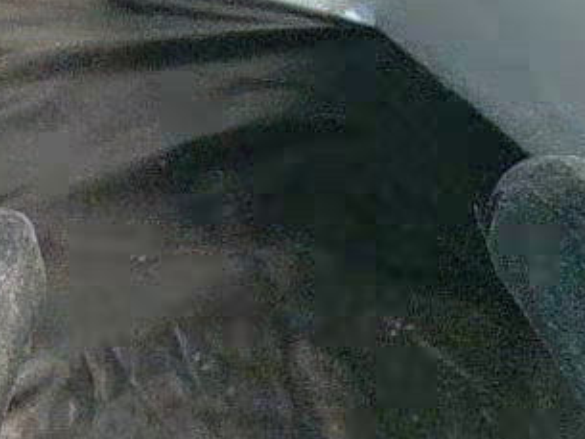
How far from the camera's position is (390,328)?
0.28m

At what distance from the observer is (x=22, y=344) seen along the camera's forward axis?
9.2 centimetres

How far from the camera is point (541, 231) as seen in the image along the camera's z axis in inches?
3.76

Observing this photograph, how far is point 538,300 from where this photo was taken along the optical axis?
0.10 meters
